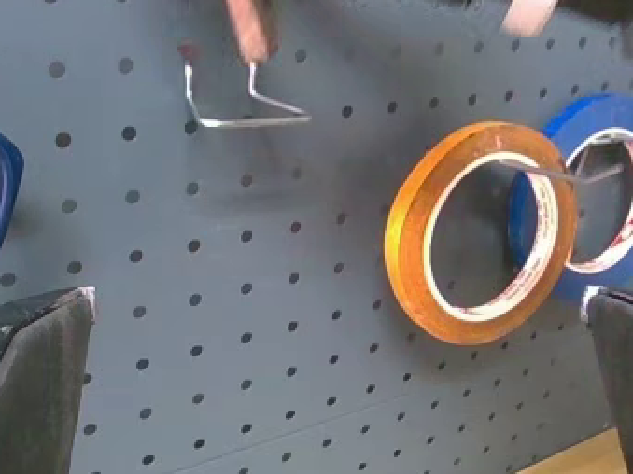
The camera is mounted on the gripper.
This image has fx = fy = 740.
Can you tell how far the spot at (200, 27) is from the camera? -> 26.4 cm
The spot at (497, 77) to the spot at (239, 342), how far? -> 17.3 cm
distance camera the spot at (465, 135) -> 31.8 cm
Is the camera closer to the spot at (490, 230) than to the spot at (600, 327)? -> No
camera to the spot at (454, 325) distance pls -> 34.3 cm
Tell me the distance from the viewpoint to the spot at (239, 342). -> 32.3 cm
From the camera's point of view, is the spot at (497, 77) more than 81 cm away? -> No
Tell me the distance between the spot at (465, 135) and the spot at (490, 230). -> 8.2 cm
